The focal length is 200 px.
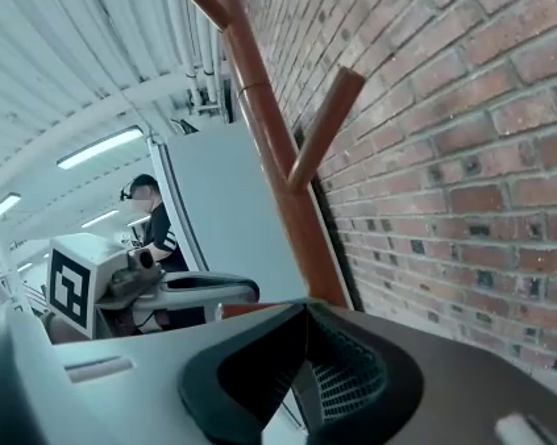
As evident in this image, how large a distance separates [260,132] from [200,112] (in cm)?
272.7

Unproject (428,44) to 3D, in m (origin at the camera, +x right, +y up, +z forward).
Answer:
(0.248, 0.315, 0.207)

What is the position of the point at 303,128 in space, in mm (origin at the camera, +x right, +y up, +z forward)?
(101, 411, 807)

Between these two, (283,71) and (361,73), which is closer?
(361,73)

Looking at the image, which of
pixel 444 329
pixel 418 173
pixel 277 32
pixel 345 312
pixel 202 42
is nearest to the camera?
pixel 345 312

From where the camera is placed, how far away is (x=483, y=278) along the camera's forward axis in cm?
27.0

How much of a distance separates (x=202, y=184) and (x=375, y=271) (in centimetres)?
71.5

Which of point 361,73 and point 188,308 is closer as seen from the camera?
point 188,308

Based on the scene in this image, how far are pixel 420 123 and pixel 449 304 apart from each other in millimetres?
455

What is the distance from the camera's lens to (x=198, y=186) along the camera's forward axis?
2.281 ft

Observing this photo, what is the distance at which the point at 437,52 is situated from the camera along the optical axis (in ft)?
0.659

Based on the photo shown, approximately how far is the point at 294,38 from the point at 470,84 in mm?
668

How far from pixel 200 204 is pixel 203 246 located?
0.149 metres

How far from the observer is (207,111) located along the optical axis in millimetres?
2323

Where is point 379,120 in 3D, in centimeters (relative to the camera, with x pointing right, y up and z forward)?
(23.9, 25.0, 40.5)

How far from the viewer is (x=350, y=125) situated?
515 millimetres

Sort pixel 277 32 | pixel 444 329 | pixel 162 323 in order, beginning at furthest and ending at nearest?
pixel 277 32 → pixel 444 329 → pixel 162 323

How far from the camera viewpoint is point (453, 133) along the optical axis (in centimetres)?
24.8

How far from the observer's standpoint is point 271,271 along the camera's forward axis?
0.747 metres

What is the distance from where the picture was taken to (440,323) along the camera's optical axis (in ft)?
1.385

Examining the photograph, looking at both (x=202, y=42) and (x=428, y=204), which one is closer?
(x=428, y=204)

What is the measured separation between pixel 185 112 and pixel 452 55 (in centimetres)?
312.5

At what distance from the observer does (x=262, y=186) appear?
74.1cm
